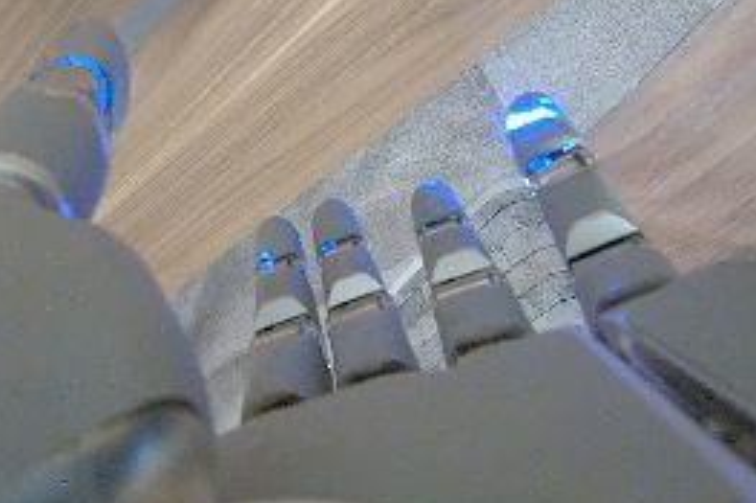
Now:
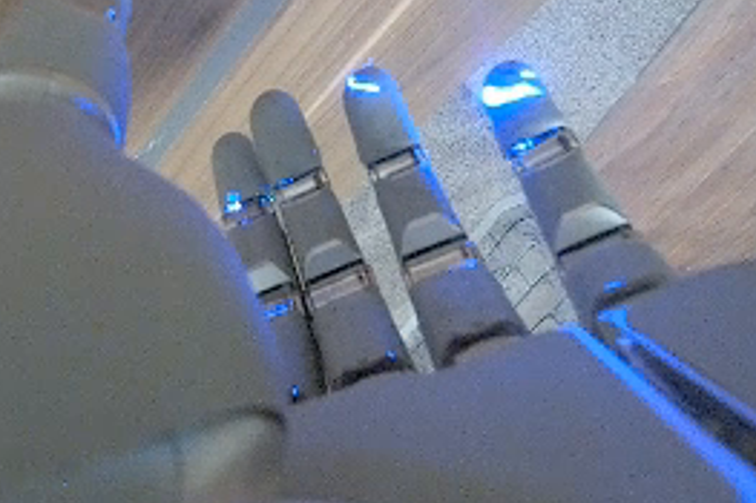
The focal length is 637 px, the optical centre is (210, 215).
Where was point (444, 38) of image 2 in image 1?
out of view
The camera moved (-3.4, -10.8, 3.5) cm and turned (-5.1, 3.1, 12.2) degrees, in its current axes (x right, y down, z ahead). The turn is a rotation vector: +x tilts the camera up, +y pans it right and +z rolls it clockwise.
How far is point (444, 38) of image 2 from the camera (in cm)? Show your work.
Same point in image 1: out of view, so can't triangulate
Depth by eye: about 37.3 cm
